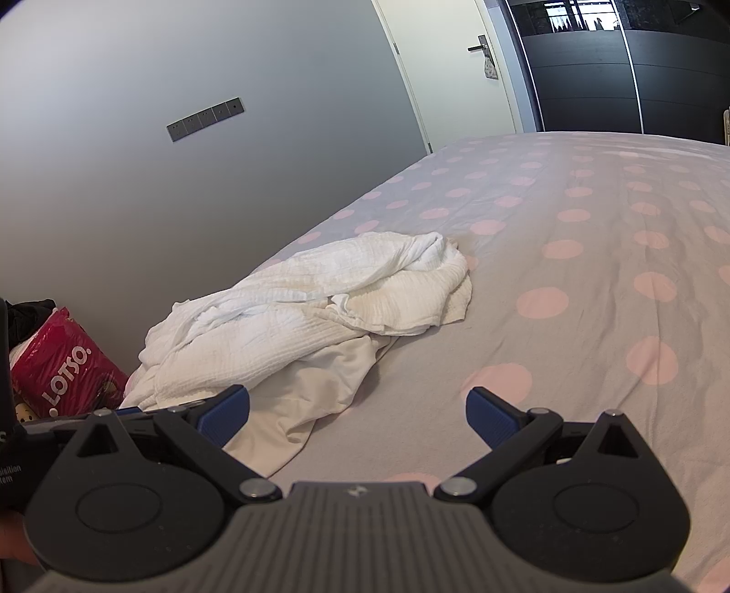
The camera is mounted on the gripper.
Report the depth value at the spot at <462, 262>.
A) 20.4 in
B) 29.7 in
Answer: A
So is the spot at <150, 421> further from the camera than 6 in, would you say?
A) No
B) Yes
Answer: A
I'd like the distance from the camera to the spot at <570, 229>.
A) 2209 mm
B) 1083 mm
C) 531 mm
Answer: C
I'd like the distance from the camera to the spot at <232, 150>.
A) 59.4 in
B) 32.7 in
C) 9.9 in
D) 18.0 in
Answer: A
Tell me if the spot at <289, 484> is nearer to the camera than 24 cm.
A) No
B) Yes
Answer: A
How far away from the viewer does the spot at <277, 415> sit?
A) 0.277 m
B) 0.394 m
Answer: B
